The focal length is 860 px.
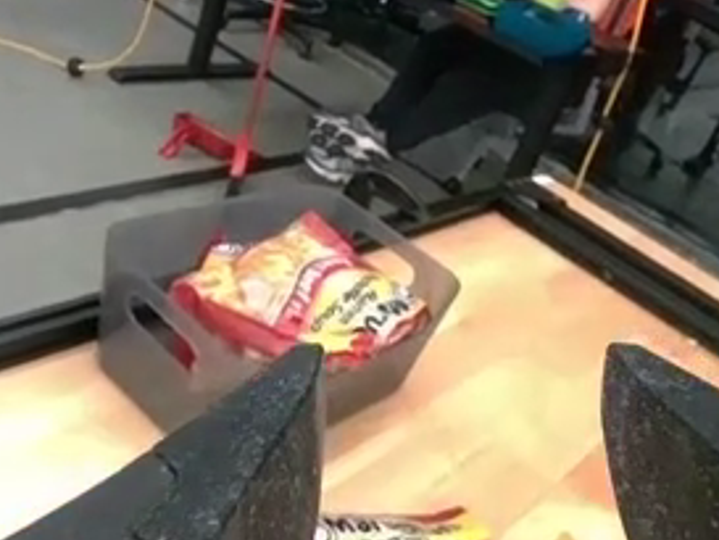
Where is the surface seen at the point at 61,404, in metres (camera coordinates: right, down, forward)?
(-0.158, 0.071, 0.460)

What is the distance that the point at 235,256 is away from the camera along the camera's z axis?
1.674ft

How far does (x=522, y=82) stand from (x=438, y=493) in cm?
212.6

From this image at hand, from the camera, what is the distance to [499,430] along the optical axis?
1.867 ft

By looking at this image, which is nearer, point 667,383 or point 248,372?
point 667,383

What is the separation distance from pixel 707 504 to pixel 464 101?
2.642 meters

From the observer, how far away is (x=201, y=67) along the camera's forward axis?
3184 millimetres

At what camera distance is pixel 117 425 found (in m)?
0.461

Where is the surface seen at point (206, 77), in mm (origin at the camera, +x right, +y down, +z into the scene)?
(-581, -736, 3242)

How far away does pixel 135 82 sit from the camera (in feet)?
9.816

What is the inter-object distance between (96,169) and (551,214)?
1785 mm

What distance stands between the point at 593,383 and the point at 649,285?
20.0cm

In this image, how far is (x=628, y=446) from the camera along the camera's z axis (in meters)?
0.095

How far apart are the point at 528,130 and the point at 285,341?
213.9cm

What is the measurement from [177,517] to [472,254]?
0.728 metres

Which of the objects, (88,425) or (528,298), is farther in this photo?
(528,298)

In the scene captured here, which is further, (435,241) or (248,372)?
(435,241)

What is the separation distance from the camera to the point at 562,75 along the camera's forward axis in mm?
2377

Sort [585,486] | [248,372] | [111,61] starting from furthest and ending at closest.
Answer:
[111,61], [585,486], [248,372]

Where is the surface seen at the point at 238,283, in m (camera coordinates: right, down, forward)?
(-0.067, 0.007, 0.480)

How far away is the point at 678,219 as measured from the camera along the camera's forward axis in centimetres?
340.3

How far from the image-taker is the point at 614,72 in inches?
100.46

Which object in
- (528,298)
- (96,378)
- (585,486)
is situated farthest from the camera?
(528,298)
